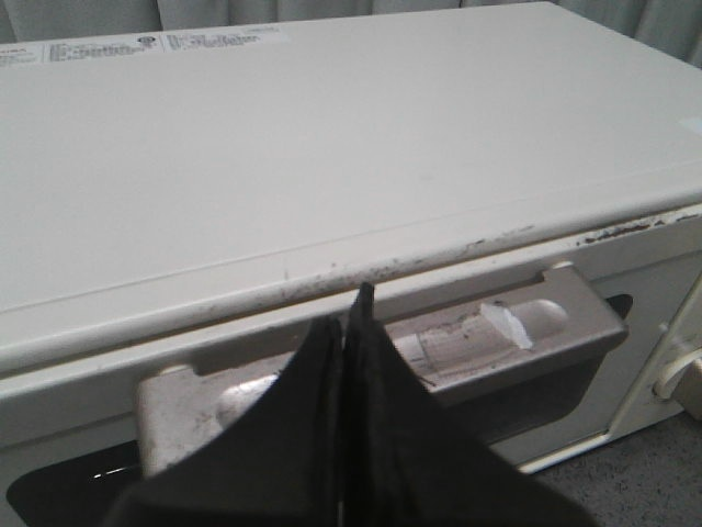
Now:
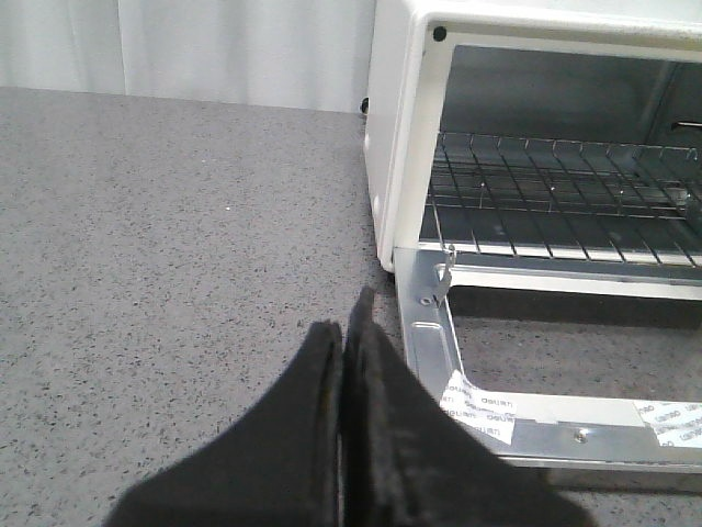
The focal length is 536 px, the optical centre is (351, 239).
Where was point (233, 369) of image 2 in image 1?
out of view
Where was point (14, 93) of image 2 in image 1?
out of view
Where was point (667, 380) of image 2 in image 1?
out of view
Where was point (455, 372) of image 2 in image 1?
out of view
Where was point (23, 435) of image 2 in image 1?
out of view
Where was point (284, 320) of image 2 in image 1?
out of view
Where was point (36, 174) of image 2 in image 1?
out of view
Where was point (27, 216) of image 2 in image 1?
out of view
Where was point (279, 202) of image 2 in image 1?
out of view
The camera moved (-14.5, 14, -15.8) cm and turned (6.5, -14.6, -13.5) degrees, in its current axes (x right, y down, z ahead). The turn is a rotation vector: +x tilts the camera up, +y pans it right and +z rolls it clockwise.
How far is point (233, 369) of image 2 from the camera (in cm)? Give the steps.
In image 1: out of view, so can't triangulate
Depth by eye ≈ 33.3 cm
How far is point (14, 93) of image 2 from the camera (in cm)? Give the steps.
In image 1: out of view, so can't triangulate
Depth by eye ≈ 68.6 cm
